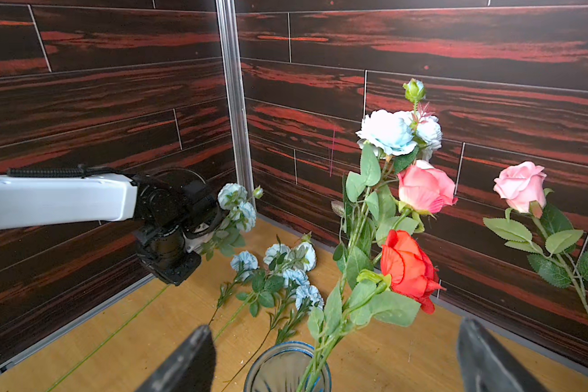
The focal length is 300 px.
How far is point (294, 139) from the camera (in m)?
0.875
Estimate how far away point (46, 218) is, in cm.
37.2
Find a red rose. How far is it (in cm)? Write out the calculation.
Location: (406, 263)
Edge pixels: (390, 288), (428, 257)
Apparent span = √((428 - 390)² + (288 - 257)²) = 49 px
Real span ≈ 5.0 cm
Distance from the camera = focal length × real span / apparent span = 300 × 5.0 / 49 = 30.6 cm
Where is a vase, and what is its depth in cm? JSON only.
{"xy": [275, 375], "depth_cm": 38.6}
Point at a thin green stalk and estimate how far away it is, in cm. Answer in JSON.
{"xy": [128, 321], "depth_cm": 68.6}
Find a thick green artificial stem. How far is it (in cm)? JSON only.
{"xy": [562, 263], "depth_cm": 38.4}
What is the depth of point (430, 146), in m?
0.403
